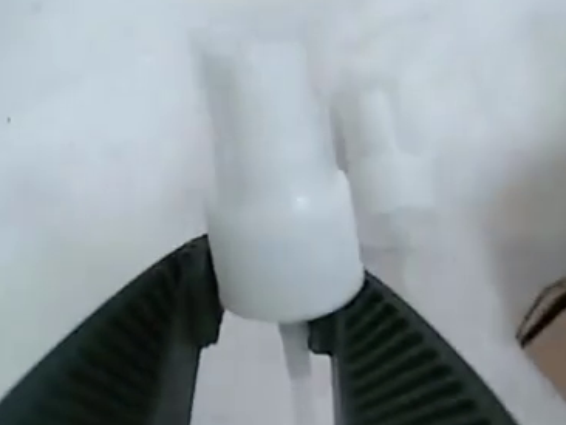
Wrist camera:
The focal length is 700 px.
The point at (5, 88) or the point at (141, 340): which one is nearer the camera? Answer in a sentence.
In the comparison between the point at (5, 88) and the point at (141, 340), the closer to the camera is the point at (141, 340).
What's the depth to the point at (529, 158)? [cm] Answer in a sentence.
From where the picture was taken, the point at (529, 158) is about 19.6 cm away.
Please report the distance between the lens and the point at (306, 48). [cm] Answer in a sentence.
From the viewpoint of this photo, the point at (306, 48) is 21.7 cm away.
What depth does the camera see the point at (340, 317) at? [cm] Answer in a sentence.
The z-distance from the camera to the point at (340, 317) is 12.2 cm.
Is the camera more than 47 cm away from the point at (187, 30)? (yes/no)
no
Can you tell how far the point at (313, 297) is from the camera? [cm] Tell me briefly.
The depth of the point at (313, 297) is 12.3 cm.
